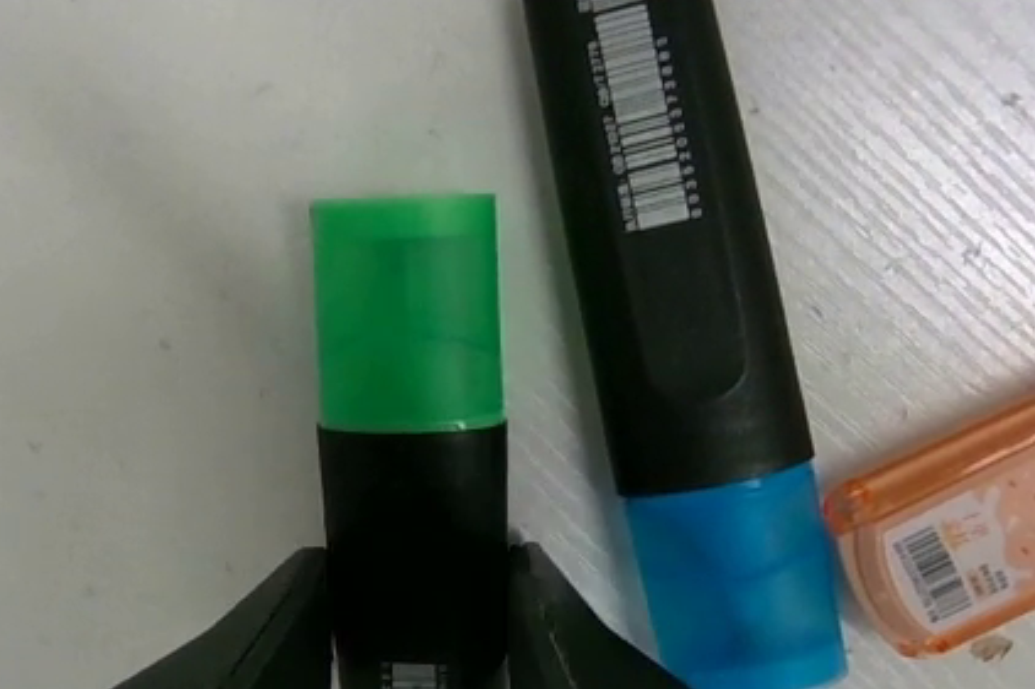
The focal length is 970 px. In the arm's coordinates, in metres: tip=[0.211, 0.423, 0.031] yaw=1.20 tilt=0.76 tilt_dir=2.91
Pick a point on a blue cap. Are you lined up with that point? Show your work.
Blue cap: at (737, 555)
Where the gripper would land if lowered vertically: (422, 566)
Gap right in the picture ≈ 0.045 m
Gap up in the picture ≈ 0.006 m
Picture right, in the arm's axes = (cos(yaw), sin(yaw)) = (cos(1.20), sin(1.20)) = (0.362, 0.932)
Picture up, in the arm's axes = (-sin(yaw), cos(yaw)) = (-0.932, 0.362)
Move = gap right · picture right + gap up · picture up = 0.045 · (0.362, 0.932) + 0.006 · (-0.932, 0.362) = (0.011, 0.044) m
Goal = tip + move = (0.211, 0.423) + (0.011, 0.044) = (0.222, 0.467) m
Length of the move = √(0.011² + 0.044²) = 0.045 m
Lined up (within 0.02 m)? 0.045 ≥ 0.02, so no
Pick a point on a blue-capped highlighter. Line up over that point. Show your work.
Blue-capped highlighter: at (665, 236)
Where the gripper would land if lowered vertically: (422, 566)
Gap right in the picture ≈ 0.035 m
Gap up in the picture ≈ 0.048 m
Picture right, in the arm's axes = (cos(yaw), sin(yaw)) = (cos(1.20), sin(1.20)) = (0.362, 0.932)
Picture up, in the arm's axes = (-sin(yaw), cos(yaw)) = (-0.932, 0.362)
Move = gap right · picture right + gap up · picture up = 0.035 · (0.362, 0.932) + 0.048 · (-0.932, 0.362) = (-0.032, 0.050) m
Goal = tip + move = (0.211, 0.423) + (-0.032, 0.050) = (0.179, 0.473) m
Length of the move = √((-0.032)² + 0.050²) = 0.059 m
Lined up before moving (within 0.02 m)? 0.059 ≥ 0.02, so no
